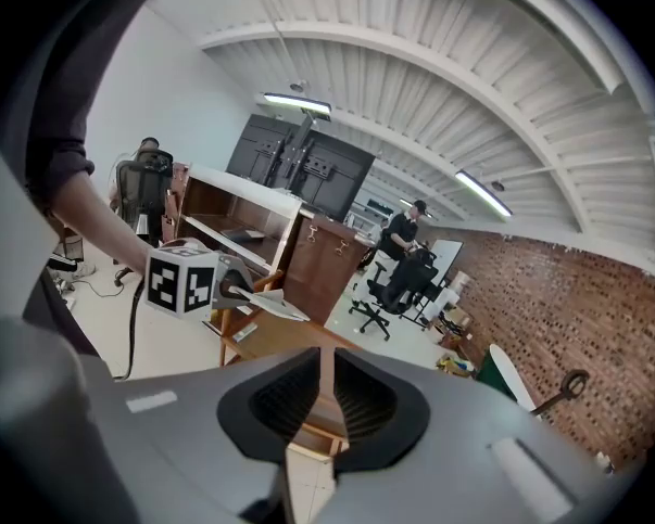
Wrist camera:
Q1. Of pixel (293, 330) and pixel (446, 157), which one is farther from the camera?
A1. pixel (446, 157)

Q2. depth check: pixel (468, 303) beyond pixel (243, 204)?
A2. yes

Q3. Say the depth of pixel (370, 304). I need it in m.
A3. approximately 2.47 meters

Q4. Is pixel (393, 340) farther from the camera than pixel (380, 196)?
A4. no

